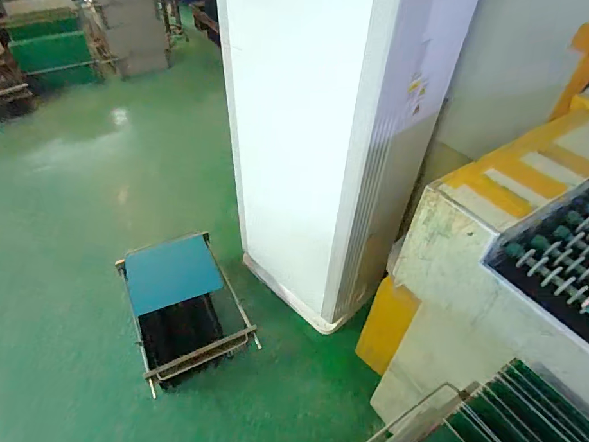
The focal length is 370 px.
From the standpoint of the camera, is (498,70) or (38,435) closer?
(498,70)

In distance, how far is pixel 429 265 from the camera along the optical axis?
29.93 inches

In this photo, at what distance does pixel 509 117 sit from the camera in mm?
1208

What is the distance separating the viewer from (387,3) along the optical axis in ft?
2.38

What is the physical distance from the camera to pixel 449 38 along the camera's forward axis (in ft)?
3.04

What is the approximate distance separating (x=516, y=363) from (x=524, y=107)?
2.819ft

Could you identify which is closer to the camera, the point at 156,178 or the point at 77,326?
the point at 77,326

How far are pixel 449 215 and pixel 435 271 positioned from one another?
0.15 m

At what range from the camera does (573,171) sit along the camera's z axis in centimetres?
75.5

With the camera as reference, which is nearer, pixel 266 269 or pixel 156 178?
pixel 266 269

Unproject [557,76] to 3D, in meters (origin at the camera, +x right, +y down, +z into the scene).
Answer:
(0.713, -0.396, 1.072)

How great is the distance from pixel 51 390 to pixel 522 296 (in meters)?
1.68

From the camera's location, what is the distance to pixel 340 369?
160.1 cm

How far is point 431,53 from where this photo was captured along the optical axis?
901 millimetres

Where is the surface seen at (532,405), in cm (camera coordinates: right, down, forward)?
(34.5, 26.9, 57.0)

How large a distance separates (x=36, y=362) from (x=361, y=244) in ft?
4.63

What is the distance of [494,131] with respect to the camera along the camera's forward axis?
1.25m

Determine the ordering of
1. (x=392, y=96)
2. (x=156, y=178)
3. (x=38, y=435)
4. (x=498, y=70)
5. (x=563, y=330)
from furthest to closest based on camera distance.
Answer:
1. (x=156, y=178)
2. (x=38, y=435)
3. (x=498, y=70)
4. (x=392, y=96)
5. (x=563, y=330)

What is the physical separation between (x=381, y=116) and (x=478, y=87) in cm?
54.0

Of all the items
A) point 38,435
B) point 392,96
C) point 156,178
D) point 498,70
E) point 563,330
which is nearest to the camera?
point 563,330

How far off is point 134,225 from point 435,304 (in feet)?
5.98

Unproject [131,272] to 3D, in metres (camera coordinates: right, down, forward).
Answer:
(-0.700, 0.218, 1.540)

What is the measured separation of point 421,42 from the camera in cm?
84.1
